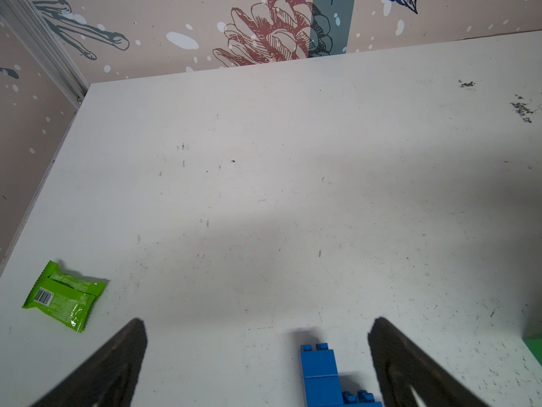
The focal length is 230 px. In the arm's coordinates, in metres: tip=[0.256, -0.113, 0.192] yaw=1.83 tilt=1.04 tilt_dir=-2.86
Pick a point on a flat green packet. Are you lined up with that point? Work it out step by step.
Flat green packet: pixel (65, 295)
Going straight down, the gripper lands at: (263, 345)
Error right in the image: about -0.237 m
Error up in the image: about 0.048 m
Image right, in the arm's axes = (cos(yaw), sin(yaw)) = (cos(1.83), sin(1.83)) = (-0.256, 0.967)
Image up, in the arm's axes = (-sin(yaw), cos(yaw)) = (-0.967, -0.256)
Move = error right * image right + error up * image up = -0.237 * (-0.256, 0.967) + 0.048 * (-0.967, -0.256) = (0.014, -0.241) m
Goal = tip + move = (0.256, -0.113) + (0.014, -0.241) = (0.270, -0.354) m
Distance to move = sqrt(0.014^2 + (-0.241)^2) = 0.241 m
Lined up (within 0.02 m)? 0.241 >= 0.02, so no
